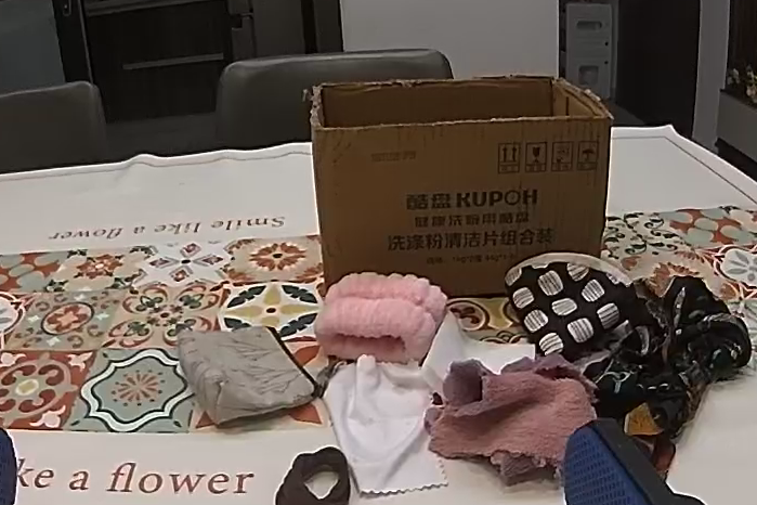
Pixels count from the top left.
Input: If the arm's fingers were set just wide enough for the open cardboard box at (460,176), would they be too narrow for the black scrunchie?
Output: no
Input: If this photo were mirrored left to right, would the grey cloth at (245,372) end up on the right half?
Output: yes
